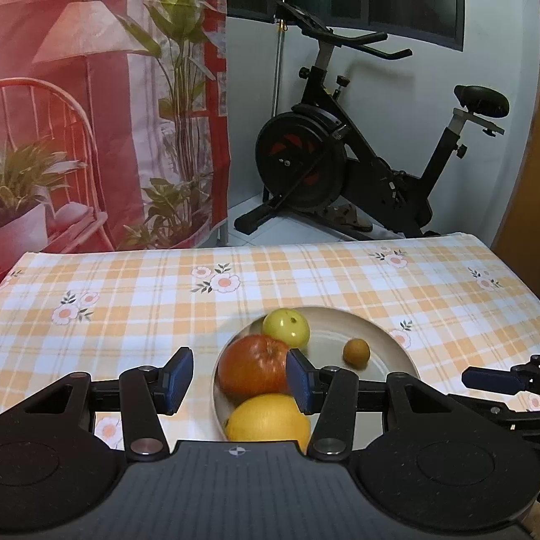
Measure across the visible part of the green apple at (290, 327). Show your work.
Physical size ≈ 4.6 cm
Endpoints: (267, 315), (309, 337)
Size in pixels = √((309 - 267)² + (337 - 315)²) = 47 px
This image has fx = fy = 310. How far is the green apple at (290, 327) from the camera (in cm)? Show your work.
Distance = focal length · physical size / size in pixels = 310 · 4.6 / 47 = 30.3 cm
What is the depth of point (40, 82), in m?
0.372
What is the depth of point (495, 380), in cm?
17.1
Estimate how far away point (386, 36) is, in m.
0.637
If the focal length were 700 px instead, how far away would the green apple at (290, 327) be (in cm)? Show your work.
Distance = focal length · physical size / size in pixels = 700 · 4.6 / 47 = 68.5 cm
